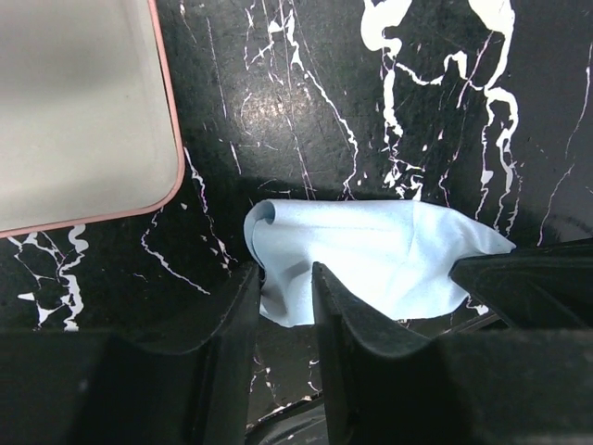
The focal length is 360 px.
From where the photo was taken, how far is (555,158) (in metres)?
0.182

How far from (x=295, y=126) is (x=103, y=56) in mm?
61

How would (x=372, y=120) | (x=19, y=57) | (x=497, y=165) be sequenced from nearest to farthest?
(x=19, y=57) → (x=372, y=120) → (x=497, y=165)

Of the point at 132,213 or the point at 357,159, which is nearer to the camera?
the point at 132,213

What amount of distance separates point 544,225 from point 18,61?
0.248m

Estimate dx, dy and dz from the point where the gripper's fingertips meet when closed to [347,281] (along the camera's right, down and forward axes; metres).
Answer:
(0.028, 0.007, 0.017)

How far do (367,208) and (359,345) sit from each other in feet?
0.308

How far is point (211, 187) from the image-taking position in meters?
0.128

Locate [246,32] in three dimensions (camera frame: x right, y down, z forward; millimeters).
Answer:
(-13, -58, 108)

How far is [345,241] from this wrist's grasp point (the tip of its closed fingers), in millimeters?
28

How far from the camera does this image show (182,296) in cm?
14.5

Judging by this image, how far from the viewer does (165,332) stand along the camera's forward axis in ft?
0.247

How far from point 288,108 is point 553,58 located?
0.390 feet

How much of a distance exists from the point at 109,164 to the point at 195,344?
7.3cm

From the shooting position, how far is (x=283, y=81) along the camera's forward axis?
0.389 ft

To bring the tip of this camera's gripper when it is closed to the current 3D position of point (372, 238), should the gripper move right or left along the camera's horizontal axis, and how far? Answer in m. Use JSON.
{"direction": "right", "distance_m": 0.038}

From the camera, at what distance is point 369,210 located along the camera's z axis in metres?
0.151

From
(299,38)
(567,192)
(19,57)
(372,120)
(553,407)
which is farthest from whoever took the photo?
(567,192)

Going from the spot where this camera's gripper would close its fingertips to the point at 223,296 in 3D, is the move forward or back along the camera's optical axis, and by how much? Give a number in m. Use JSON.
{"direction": "back", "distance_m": 0.048}

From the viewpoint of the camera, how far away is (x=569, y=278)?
0.476 ft

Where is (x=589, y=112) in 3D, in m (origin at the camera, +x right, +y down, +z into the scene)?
(0.145, -0.055, 0.174)

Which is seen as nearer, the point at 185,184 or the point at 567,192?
the point at 185,184

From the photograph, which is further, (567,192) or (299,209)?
(567,192)

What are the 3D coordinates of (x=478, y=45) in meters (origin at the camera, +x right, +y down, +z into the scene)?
(0.072, -0.068, 0.136)

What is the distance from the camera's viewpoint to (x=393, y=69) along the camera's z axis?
0.424 ft

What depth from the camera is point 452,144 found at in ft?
0.508

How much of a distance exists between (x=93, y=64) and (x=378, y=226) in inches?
4.61
